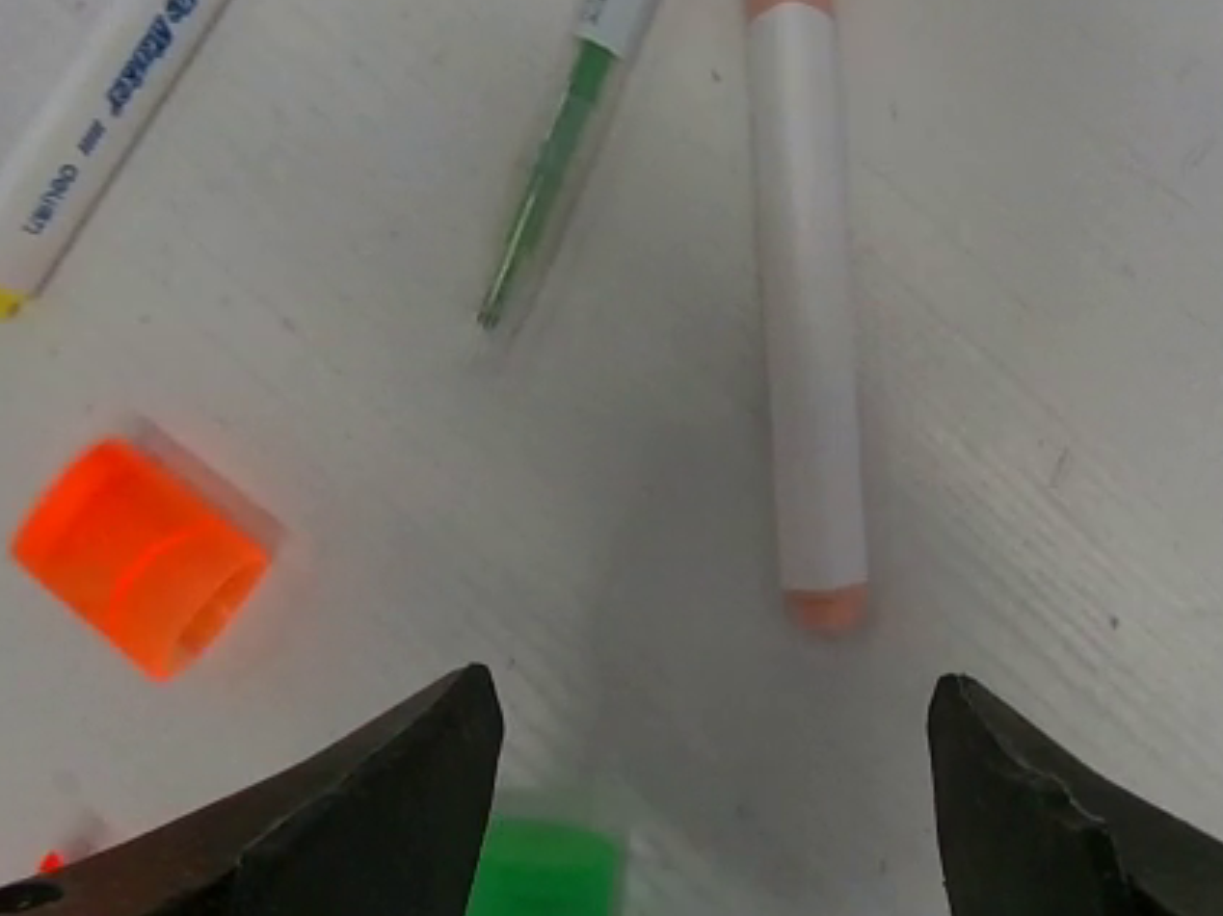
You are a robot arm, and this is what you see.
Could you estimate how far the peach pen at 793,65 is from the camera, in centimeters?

about 16.9 cm

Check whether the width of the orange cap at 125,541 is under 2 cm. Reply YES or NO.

NO

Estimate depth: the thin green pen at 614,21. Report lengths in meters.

about 0.163 m

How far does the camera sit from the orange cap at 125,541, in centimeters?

about 17.3 cm

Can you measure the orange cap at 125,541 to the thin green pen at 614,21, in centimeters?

about 10.8 cm

